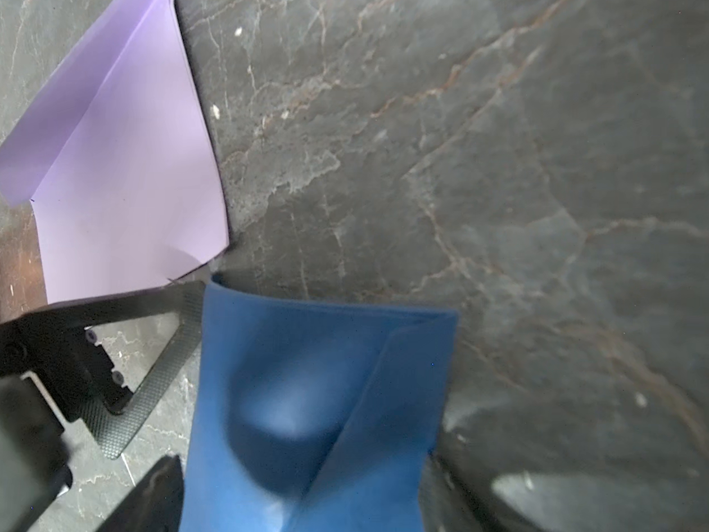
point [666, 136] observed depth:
2.8 inches
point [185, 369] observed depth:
6.2 inches
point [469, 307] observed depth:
3.6 inches
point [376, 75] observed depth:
3.9 inches
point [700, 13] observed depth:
2.7 inches
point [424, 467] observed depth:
3.6 inches
